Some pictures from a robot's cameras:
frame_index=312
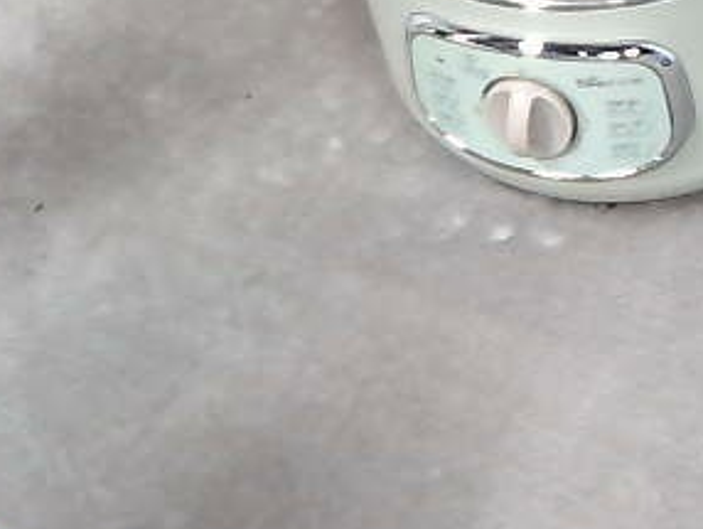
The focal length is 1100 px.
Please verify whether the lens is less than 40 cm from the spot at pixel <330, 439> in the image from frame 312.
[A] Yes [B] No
B
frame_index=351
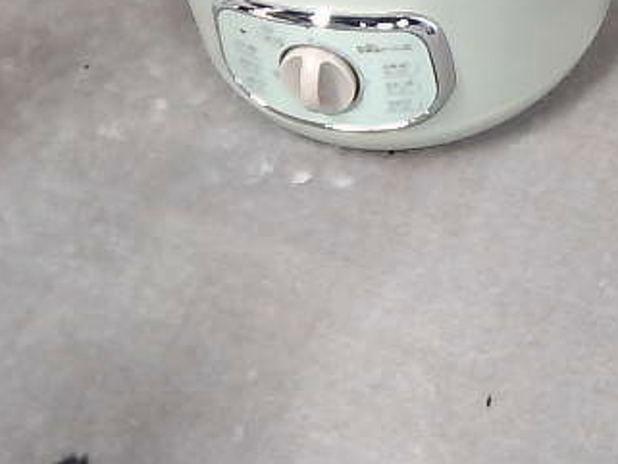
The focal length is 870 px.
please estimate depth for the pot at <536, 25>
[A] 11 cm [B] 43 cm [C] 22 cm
B
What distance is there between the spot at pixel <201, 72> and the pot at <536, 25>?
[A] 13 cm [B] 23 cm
B
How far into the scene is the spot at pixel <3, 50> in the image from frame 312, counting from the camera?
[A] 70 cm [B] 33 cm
A
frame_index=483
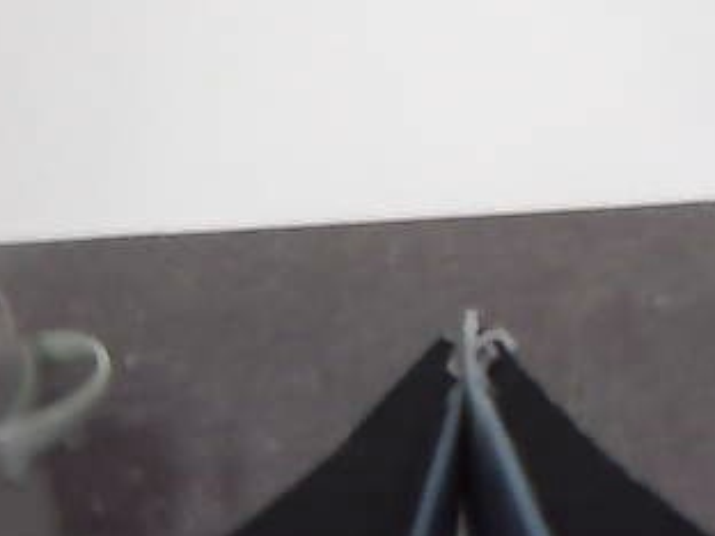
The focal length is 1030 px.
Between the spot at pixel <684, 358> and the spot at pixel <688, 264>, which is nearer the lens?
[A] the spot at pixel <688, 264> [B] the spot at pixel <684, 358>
B
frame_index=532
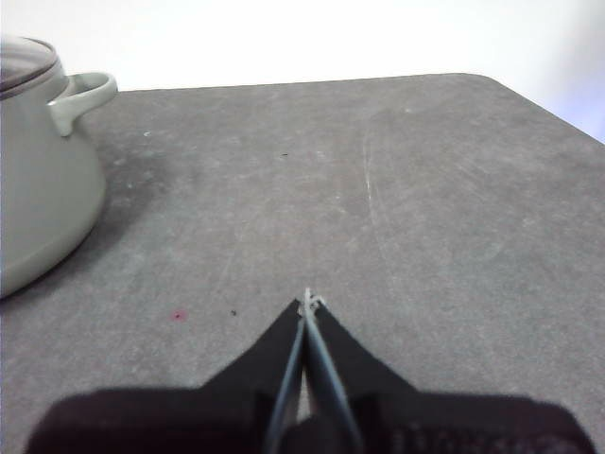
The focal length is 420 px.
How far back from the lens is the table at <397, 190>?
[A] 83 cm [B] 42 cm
B
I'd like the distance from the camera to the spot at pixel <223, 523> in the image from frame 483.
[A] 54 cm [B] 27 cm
A
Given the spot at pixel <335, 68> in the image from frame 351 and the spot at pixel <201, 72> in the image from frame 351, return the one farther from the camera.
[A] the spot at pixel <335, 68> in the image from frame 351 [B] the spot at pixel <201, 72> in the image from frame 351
B
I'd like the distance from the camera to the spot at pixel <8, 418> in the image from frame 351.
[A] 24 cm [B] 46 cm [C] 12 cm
B
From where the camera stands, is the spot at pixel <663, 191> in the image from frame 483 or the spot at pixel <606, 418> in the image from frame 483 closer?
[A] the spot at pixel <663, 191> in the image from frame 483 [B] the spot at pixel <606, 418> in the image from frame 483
B
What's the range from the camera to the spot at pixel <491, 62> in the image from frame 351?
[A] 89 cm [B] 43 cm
B
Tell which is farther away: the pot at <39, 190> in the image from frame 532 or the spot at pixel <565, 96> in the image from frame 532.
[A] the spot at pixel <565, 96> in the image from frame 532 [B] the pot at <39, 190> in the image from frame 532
A
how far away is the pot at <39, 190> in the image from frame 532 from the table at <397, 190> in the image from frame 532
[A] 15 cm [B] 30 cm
B
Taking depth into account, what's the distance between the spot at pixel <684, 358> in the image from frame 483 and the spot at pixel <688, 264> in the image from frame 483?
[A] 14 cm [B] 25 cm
A
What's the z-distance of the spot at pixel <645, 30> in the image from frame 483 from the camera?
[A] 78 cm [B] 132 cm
A
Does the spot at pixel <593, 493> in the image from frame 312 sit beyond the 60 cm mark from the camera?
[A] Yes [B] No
B
